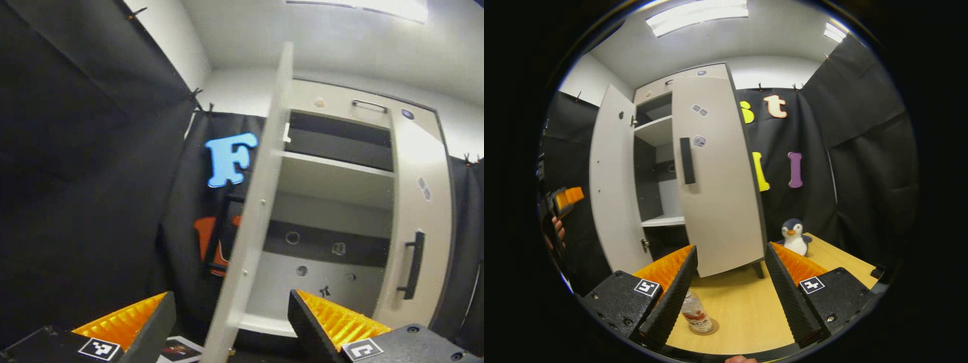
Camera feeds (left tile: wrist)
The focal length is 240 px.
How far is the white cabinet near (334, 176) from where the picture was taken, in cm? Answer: 54.9
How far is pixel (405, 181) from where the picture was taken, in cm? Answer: 45.0
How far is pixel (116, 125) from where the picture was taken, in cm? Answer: 76.3
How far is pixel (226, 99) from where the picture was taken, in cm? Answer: 215.5
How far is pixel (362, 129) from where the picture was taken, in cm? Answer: 57.5
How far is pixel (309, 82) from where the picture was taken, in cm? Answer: 62.5
